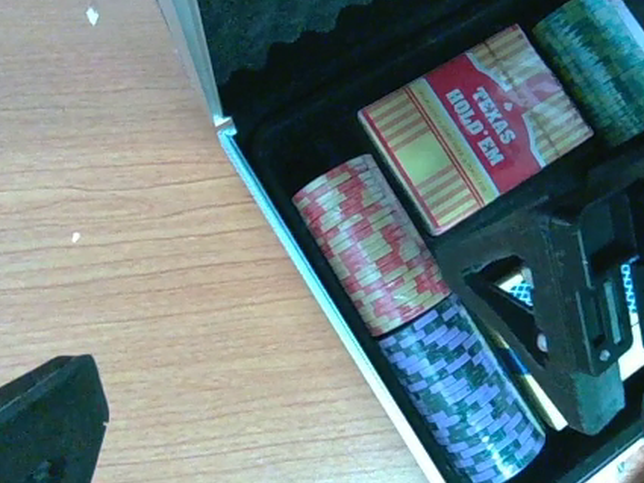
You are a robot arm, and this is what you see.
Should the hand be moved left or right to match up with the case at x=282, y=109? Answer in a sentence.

The answer is left.

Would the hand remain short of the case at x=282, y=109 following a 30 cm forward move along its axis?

No

